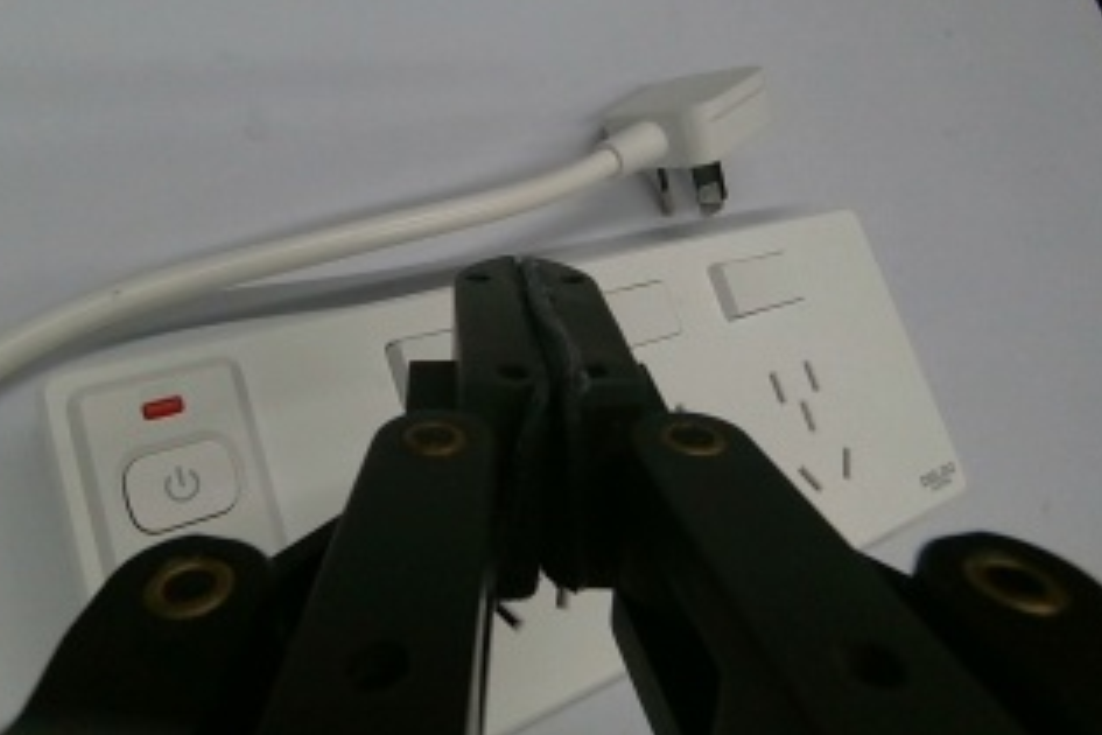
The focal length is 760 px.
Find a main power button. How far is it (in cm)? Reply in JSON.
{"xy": [183, 477], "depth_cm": 13.0}
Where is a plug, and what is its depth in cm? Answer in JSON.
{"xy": [704, 110], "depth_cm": 19.1}
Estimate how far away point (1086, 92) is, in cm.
34.2
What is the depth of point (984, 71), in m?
0.312
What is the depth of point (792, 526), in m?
0.063
